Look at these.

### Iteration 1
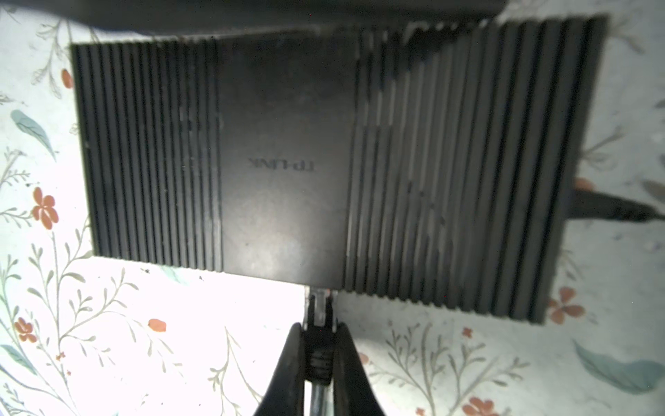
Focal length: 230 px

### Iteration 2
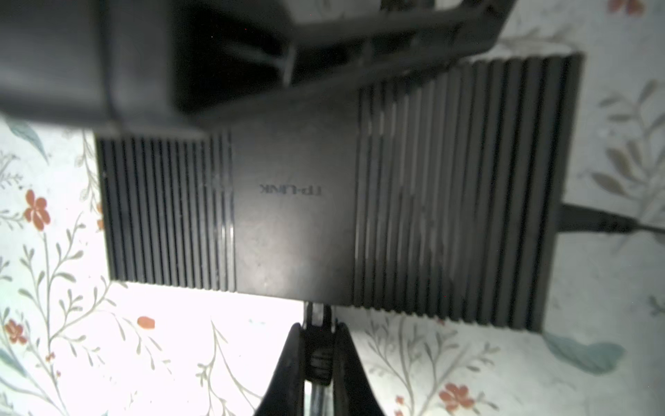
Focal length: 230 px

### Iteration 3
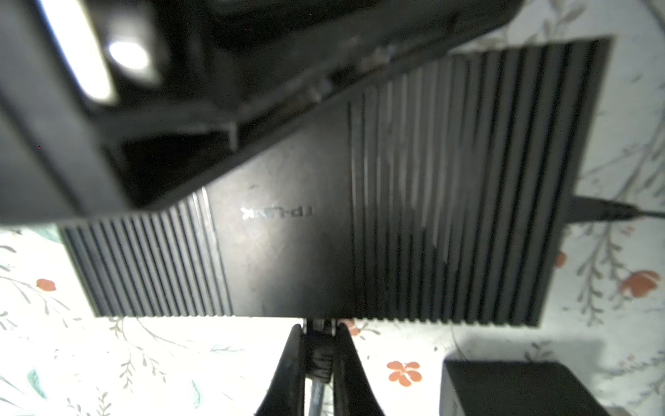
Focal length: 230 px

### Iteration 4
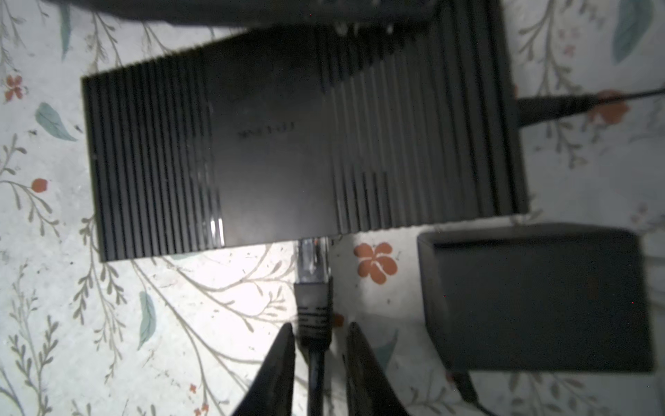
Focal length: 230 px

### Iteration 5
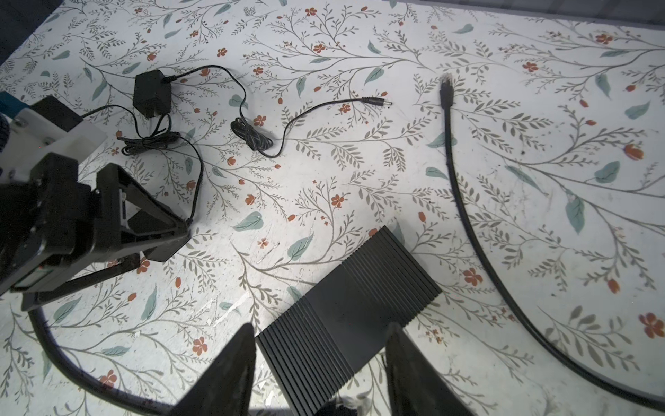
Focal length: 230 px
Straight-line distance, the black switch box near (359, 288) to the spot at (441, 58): 11 inches.
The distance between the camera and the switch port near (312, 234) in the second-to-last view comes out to 3 inches.
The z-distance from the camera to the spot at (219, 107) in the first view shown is 3 inches.
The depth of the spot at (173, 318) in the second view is 5 inches.
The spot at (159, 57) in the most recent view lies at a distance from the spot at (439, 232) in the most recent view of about 18 inches.
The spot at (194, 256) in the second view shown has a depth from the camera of 3 inches.
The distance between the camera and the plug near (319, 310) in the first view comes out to 3 inches.
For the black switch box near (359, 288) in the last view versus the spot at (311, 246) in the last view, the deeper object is the spot at (311, 246) in the last view.
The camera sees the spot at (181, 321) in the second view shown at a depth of 5 inches.
